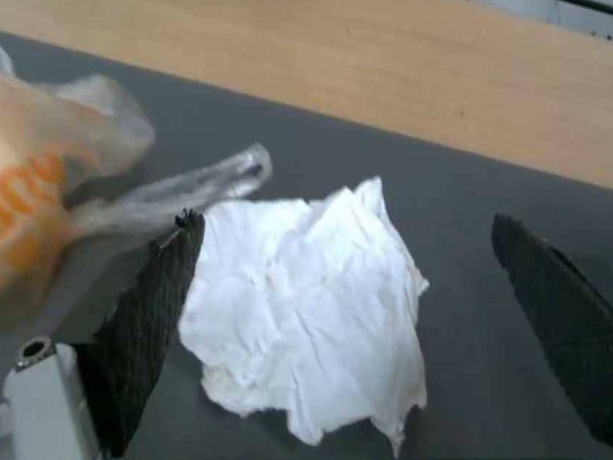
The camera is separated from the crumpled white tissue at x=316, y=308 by 5.1 inches.
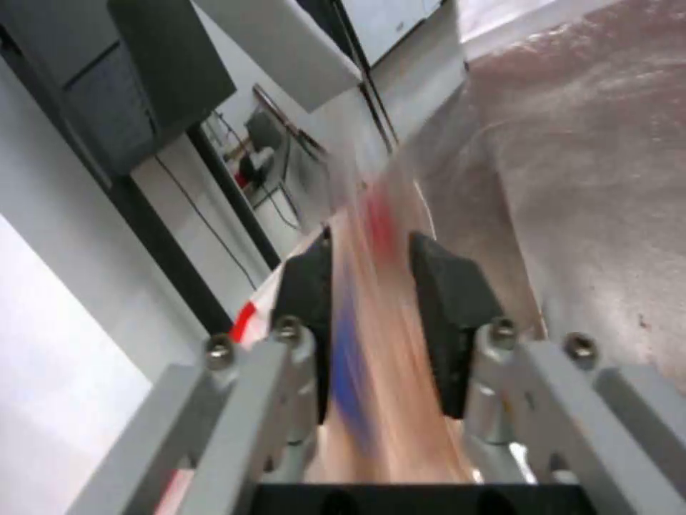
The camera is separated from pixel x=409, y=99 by 108.6 inches.
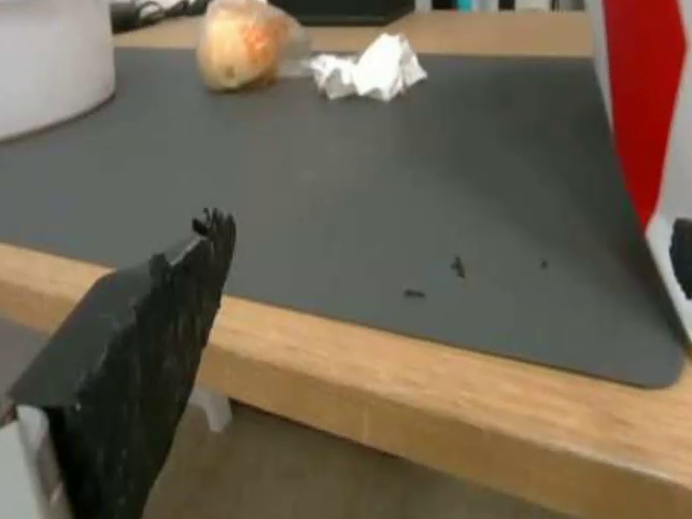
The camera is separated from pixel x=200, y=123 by 18.5 inches.
